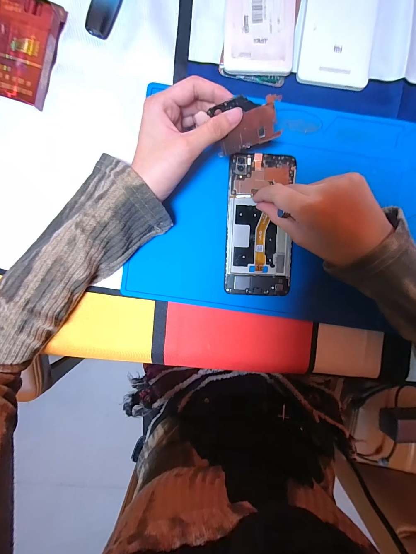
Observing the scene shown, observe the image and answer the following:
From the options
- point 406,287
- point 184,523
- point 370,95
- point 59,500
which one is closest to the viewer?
point 184,523

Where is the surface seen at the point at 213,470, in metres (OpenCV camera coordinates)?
(0.006, 0.203, 0.268)

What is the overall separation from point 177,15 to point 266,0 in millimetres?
92

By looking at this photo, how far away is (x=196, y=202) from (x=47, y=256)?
15.3cm

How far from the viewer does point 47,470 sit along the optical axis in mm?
1077

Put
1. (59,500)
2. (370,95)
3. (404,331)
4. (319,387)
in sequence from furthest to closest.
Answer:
(59,500)
(319,387)
(370,95)
(404,331)

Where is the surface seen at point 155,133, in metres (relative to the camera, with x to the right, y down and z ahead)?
(-0.045, -0.122, 0.217)

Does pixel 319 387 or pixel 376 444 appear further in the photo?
pixel 376 444

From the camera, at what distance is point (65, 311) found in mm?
262

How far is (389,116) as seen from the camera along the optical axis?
0.907ft

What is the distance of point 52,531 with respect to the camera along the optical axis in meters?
1.043

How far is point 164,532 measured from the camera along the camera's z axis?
16.5 centimetres

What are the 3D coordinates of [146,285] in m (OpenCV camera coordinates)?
(-0.068, 0.009, 0.283)

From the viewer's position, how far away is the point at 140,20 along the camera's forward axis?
0.269 metres

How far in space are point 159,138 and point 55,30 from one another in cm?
18.1

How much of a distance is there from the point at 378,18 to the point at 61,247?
0.399 meters

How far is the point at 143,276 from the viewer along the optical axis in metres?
0.282

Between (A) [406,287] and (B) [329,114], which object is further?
(B) [329,114]

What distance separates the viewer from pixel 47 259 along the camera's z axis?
0.228 meters

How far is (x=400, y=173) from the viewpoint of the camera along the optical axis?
0.280 metres

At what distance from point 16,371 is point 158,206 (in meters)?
0.212

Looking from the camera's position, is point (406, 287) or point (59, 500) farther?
point (59, 500)

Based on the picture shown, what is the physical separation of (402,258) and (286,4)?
279mm
